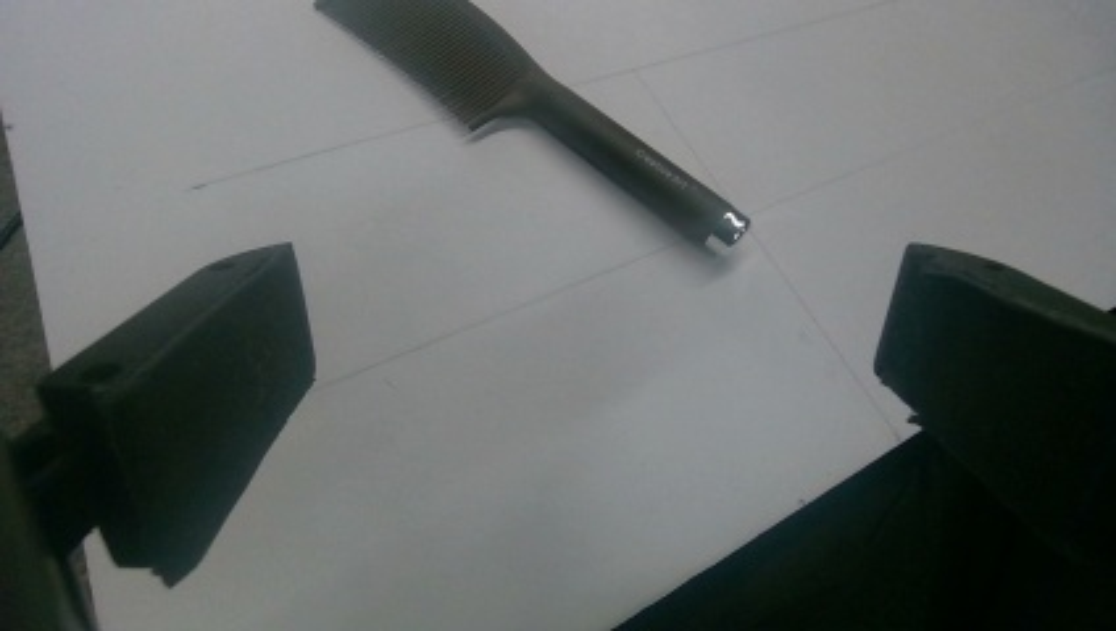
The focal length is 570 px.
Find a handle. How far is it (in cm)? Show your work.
Pixel: (646, 174)
Edge pixels: (530, 92), (737, 241)
Span in the image = √((737 − 530)² + (241 − 92)²) = 255 px
Actual span ≈ 10.8 cm
Depth = focal length × actual span / span in the image = 570 × 10.8 / 255 = 24.1 cm
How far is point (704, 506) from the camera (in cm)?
19.1
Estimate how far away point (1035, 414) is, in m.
0.07
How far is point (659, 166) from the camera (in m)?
0.23
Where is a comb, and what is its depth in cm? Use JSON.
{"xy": [440, 40], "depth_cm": 25.5}
